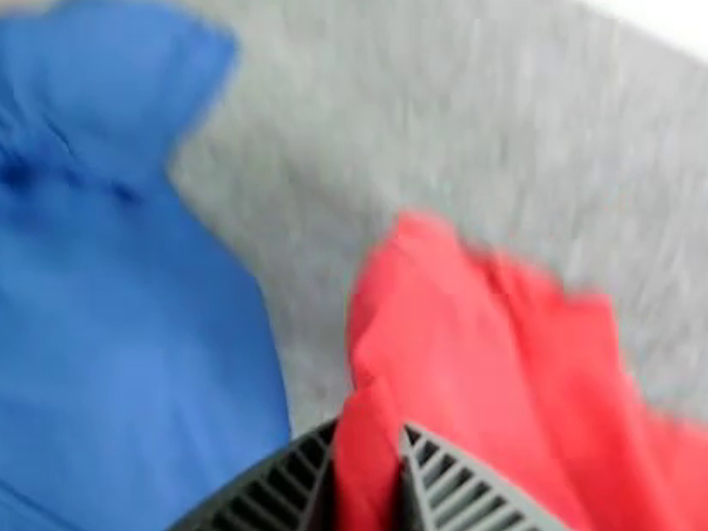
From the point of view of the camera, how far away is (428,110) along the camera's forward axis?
0.388 m

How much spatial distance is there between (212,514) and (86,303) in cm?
26.8

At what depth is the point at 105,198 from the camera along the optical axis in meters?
0.372

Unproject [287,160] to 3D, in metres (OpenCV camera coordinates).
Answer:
(-0.031, -0.050, 0.376)

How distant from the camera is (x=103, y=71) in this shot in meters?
0.385

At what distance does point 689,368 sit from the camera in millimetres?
348

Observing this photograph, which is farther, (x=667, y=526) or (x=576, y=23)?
(x=576, y=23)

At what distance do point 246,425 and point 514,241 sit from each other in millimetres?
150

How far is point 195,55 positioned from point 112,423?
0.179 meters

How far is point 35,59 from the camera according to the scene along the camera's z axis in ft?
1.262

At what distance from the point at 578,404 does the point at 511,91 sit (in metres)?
0.164

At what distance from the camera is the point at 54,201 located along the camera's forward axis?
37.0 cm

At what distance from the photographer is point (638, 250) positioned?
36.5 cm

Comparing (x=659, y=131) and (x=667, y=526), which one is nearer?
(x=667, y=526)

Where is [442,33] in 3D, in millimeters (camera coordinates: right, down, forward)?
(45, -116, 400)

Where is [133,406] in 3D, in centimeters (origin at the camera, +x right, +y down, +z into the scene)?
(-9.5, 6.1, 33.8)

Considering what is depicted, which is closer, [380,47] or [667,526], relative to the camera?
[667,526]

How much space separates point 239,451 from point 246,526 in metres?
0.241

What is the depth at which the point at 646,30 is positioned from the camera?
0.408 m

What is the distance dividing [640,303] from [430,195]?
11.0 centimetres

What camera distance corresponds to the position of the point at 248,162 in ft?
1.230
